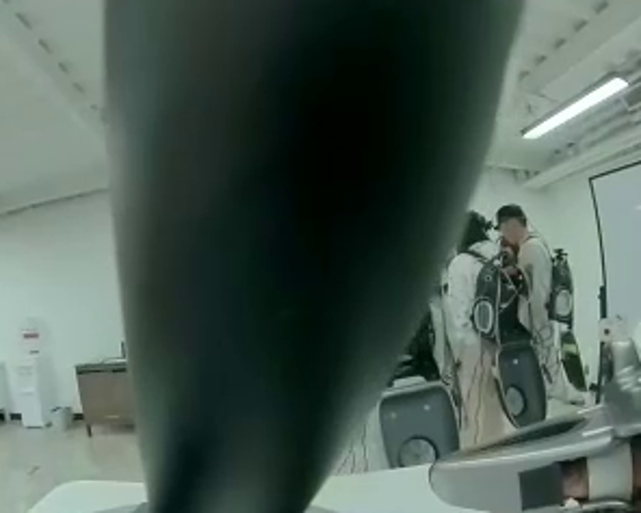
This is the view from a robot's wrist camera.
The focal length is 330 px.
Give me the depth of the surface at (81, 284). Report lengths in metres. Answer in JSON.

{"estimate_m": 2.87}

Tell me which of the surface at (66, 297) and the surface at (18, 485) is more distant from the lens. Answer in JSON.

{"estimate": "surface at (66, 297)"}

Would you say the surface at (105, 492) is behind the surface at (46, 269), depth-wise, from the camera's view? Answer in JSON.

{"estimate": false}

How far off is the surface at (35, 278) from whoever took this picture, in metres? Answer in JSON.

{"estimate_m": 2.71}

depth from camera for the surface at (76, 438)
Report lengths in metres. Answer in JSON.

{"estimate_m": 2.10}

